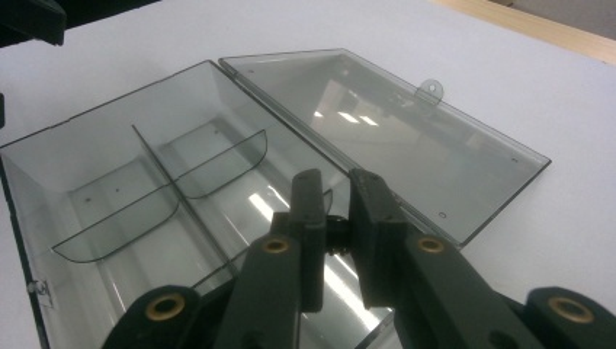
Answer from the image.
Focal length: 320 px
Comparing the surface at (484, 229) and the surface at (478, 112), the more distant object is the surface at (478, 112).
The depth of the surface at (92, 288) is 16cm.
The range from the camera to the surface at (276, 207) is 18cm.
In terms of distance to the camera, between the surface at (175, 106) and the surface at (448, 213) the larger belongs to the surface at (175, 106).
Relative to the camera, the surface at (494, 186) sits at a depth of 19cm.
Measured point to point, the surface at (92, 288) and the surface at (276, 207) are 10cm apart.
